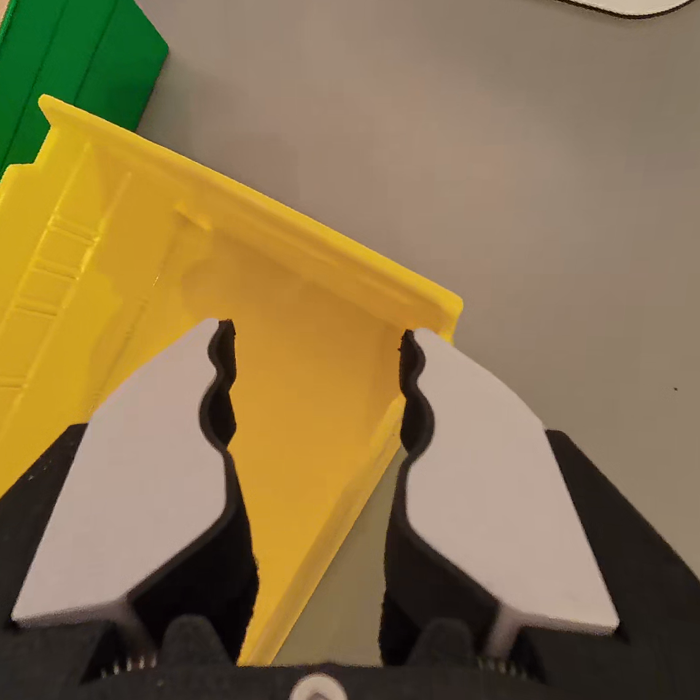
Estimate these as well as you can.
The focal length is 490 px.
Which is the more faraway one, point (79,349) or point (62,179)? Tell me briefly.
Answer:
Ranking point (79,349) and point (62,179) by depth, the farther comes out as point (79,349).
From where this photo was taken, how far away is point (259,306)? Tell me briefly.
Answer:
The range from the camera to point (259,306) is 28.3 centimeters.
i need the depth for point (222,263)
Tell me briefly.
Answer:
The range from the camera to point (222,263) is 29.5 centimeters.
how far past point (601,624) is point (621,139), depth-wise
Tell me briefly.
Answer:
Along the optical axis, point (621,139) is offset behind point (601,624) by 17.5 centimeters.
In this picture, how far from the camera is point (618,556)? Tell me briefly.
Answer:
Seen from the camera, point (618,556) lies at a depth of 7.1 centimeters.
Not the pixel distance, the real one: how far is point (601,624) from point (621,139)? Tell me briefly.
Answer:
Point (601,624) and point (621,139) sit about 23.6 centimeters from each other.
